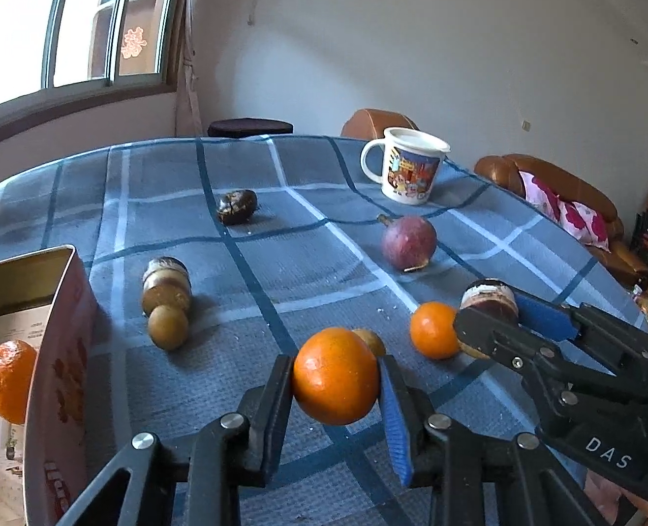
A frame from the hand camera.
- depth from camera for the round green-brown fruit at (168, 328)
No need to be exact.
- About 151 millimetres.
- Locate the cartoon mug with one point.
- (408, 164)
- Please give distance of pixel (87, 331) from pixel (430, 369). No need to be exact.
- About 221 millimetres.
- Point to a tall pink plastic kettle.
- I can't tell, because I don't see any tall pink plastic kettle.
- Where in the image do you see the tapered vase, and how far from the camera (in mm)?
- I can't spot any tapered vase.
